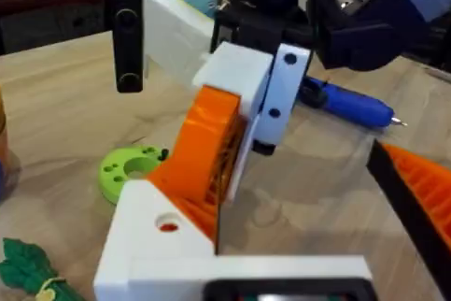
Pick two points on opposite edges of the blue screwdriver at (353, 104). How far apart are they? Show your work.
True size ≈ 4.5 cm
Edge pixels: (348, 119), (358, 92)
Size in pixels = √((358 - 348)² + (119 - 92)²) = 29 px
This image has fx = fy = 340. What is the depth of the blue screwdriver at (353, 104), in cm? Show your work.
Depth = focal length · true size / size in pixels = 340 · 4.5 / 29 = 52.8 cm
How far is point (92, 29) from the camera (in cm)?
210.3
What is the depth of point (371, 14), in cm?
26.4
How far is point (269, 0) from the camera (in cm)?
23.9
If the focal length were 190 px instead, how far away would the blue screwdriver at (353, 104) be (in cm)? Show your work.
Depth = focal length · true size / size in pixels = 190 · 4.5 / 29 = 29.5 cm
